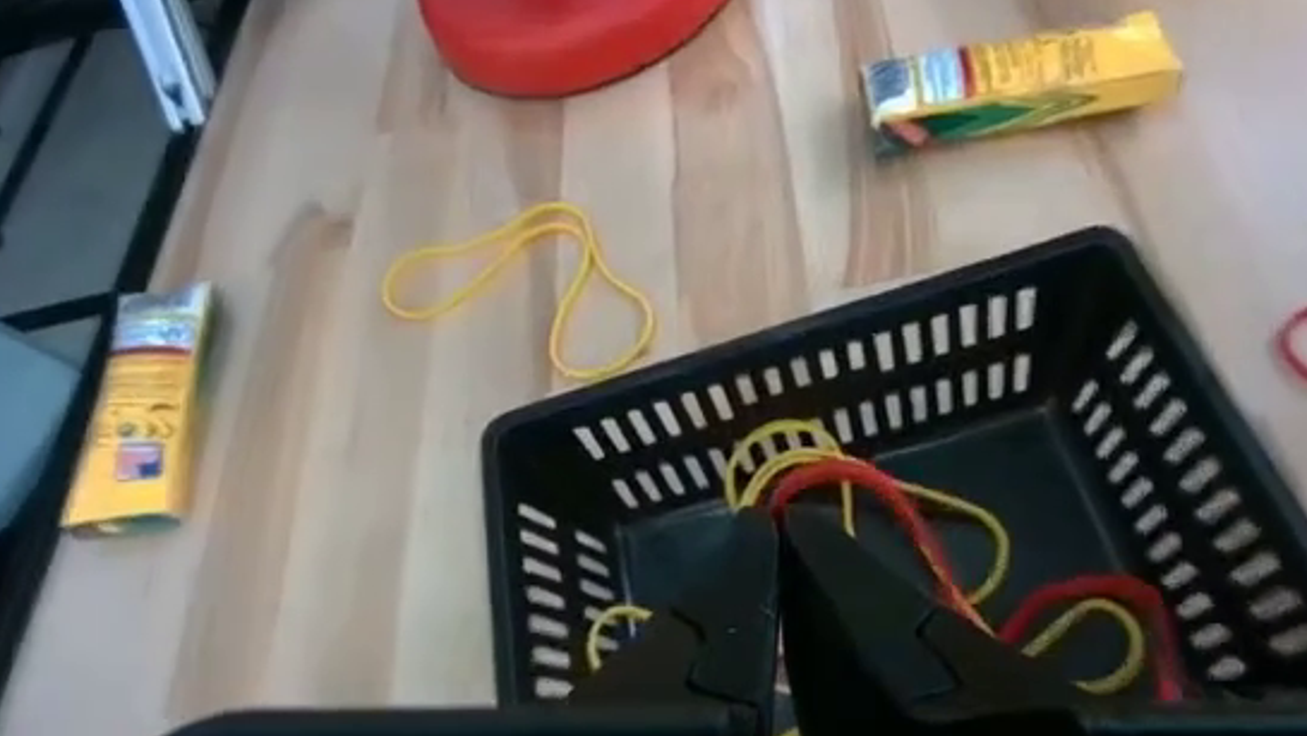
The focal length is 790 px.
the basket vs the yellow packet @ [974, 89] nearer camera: the basket
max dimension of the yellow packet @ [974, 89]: 9.3 cm
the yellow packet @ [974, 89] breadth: 2.7 cm
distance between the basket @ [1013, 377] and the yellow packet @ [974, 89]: 10.3 cm
